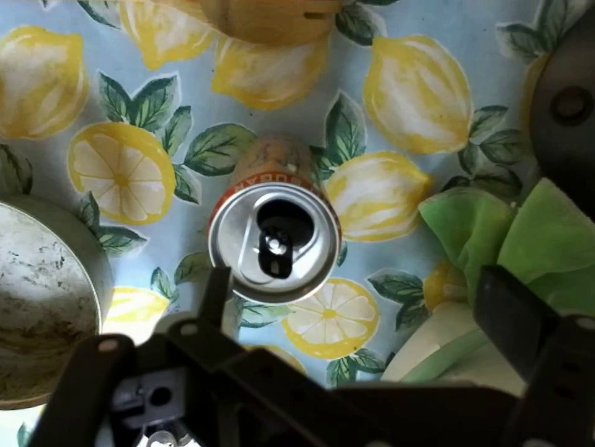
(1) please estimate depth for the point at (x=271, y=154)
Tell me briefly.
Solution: Relative to the camera, the point at (x=271, y=154) sits at a depth of 23.0 centimeters.
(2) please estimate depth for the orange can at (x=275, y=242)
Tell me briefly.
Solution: Relative to the camera, the orange can at (x=275, y=242) sits at a depth of 18.6 centimeters.
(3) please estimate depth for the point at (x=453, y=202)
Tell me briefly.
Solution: Relative to the camera, the point at (x=453, y=202) sits at a depth of 32.9 centimeters.
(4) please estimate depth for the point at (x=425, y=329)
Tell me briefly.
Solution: Relative to the camera, the point at (x=425, y=329) sits at a depth of 35.2 centimeters.
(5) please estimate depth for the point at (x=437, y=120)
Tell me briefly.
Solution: Relative to the camera, the point at (x=437, y=120) sits at a depth of 32.4 centimeters.
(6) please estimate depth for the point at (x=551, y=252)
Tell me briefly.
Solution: Relative to the camera, the point at (x=551, y=252) sits at a depth of 30.4 centimeters.
